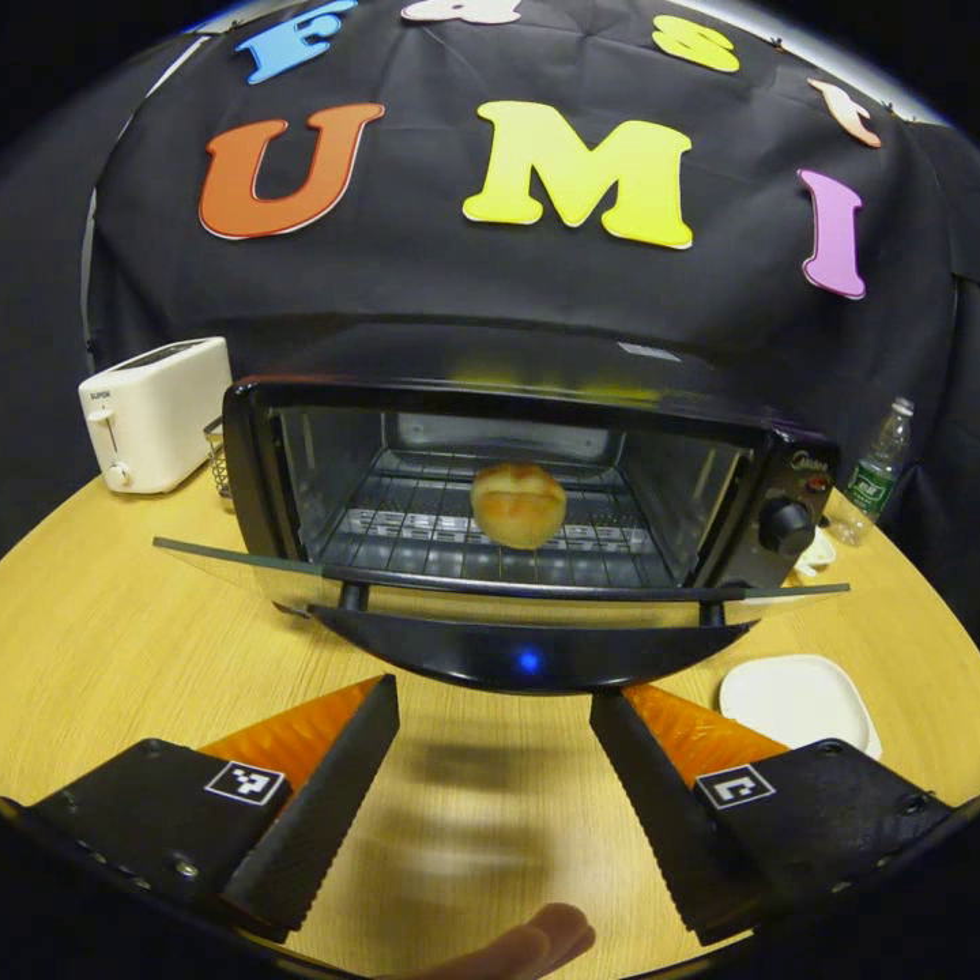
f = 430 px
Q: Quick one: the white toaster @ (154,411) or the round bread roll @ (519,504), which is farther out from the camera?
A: The white toaster
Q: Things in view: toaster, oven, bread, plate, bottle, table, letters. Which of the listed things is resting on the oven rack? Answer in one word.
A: Bread
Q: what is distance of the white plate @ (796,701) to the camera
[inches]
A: About 8.5 inches
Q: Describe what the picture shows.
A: A two-jawed gripper faces an open black toaster oven with a round piece of bread inside, on a wooden table with a white toaster, a plate and a bottle, in front of a black cloth with colorful letters.
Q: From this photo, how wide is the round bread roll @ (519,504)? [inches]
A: About 2.3 inches
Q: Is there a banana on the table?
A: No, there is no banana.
